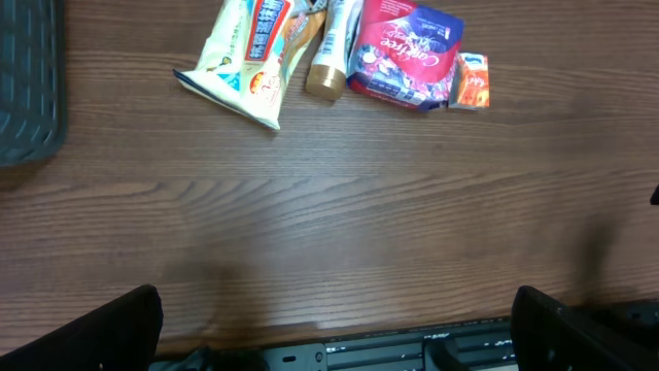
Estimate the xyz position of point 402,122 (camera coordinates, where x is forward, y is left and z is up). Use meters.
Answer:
(0.465, -0.099, 0.089)

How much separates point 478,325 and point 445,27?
396 mm

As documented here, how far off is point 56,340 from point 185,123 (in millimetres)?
386

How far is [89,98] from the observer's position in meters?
0.394

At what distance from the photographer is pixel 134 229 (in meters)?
0.395

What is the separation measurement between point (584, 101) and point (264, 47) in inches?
19.67

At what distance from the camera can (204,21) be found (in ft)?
1.393

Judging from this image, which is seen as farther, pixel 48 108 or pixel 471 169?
pixel 471 169

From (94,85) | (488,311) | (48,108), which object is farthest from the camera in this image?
(488,311)

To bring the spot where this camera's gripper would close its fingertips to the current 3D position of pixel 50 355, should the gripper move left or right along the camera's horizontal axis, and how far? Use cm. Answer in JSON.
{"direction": "left", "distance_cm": 5.0}

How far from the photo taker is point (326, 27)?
1.359ft

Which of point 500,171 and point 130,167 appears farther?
point 500,171

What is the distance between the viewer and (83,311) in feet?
1.245

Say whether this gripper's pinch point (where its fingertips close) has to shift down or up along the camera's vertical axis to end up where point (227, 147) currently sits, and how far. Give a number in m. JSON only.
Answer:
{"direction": "up", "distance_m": 0.082}

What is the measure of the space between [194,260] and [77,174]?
167 millimetres

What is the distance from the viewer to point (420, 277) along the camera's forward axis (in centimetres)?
45.7

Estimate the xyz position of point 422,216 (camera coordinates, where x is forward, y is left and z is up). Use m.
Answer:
(0.463, -0.127, -0.042)

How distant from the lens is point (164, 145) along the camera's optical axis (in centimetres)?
40.6

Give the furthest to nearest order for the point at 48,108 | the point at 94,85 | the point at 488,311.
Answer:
the point at 488,311
the point at 94,85
the point at 48,108

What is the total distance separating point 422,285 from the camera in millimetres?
457

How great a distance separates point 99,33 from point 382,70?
1.135ft

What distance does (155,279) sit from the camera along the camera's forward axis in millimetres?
395

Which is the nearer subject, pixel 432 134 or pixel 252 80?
pixel 252 80

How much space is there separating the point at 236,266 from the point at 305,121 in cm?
20.4

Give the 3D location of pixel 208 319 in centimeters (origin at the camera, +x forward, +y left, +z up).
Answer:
(40.4, 14.8, -16.2)

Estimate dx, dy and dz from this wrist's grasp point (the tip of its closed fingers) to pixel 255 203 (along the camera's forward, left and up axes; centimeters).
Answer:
(32.7, 9.3, 1.2)

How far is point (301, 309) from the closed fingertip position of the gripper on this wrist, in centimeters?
35.4
